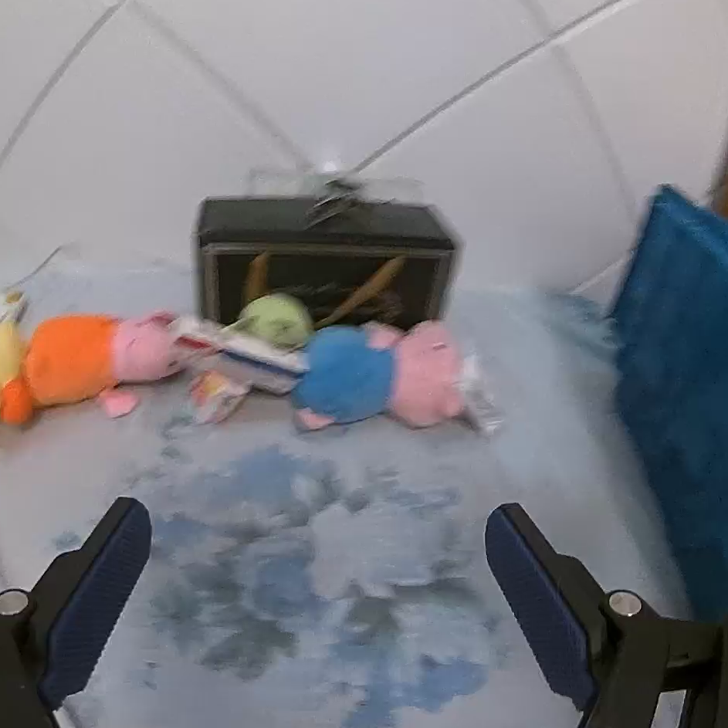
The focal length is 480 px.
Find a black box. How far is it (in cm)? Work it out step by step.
Position in the image: (328, 272)
Endpoints: (194, 255), (458, 255)
Size in the image = 458 − 194 = 264 px
Real size ≈ 27.4 cm
Distance = focal length × real size / size in the image = 480 × 27.4 / 264 = 49.8 cm
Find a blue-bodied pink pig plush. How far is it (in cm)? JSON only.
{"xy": [378, 380], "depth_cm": 47.3}
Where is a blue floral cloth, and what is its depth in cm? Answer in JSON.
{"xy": [301, 588], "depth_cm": 36.5}
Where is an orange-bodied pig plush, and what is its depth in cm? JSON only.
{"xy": [93, 357], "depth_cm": 46.1}
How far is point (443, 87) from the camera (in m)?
0.55
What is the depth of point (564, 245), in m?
0.71
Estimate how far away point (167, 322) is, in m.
0.51
